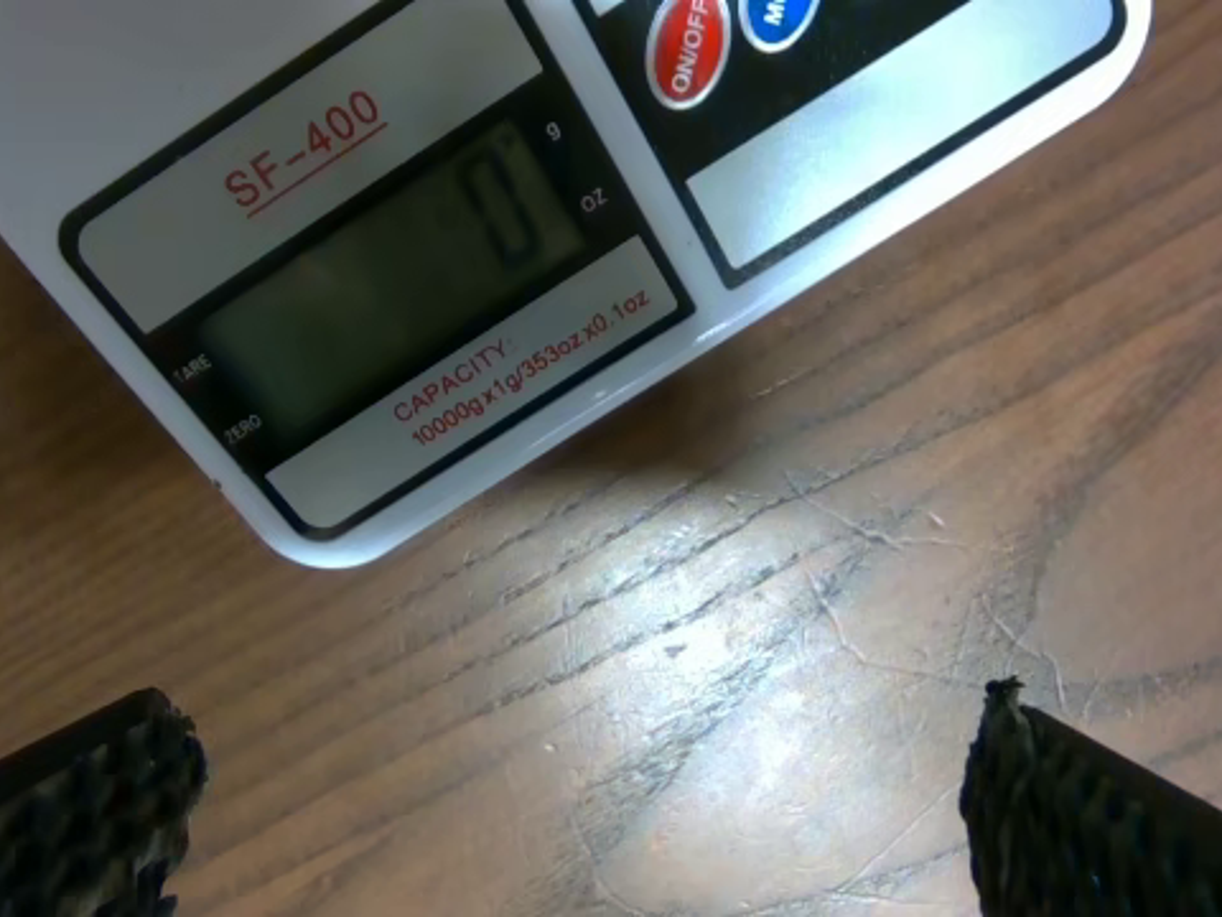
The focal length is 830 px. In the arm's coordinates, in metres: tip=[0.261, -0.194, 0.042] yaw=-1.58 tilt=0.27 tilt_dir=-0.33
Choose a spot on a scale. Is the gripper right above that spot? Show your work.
Scale: at (395, 220)
Spot straight below the gripper: (559, 589)
Error right in the image ~ -0.024 m
Error up in the image ~ 0.061 m
Image right, in the arm's axes = (cos(yaw), sin(yaw)) = (cos(-1.58), sin(-1.58)) = (-0.009, -1.000)
Image up, in the arm's axes = (-sin(yaw), cos(yaw)) = (1.000, -0.009)
Move = error right * image right + error up * image up = -0.024 * (-0.009, -1.000) + 0.061 * (1.000, -0.009) = (0.061, 0.023) m
New position = tip + move = (0.261, -0.194) + (0.061, 0.023) = (0.322, -0.171) m
Distance to move = sqrt(0.061**2 + 0.023**2) = 0.065 m
Lined up (within 0.02 m)? 0.065 >= 0.02, so no
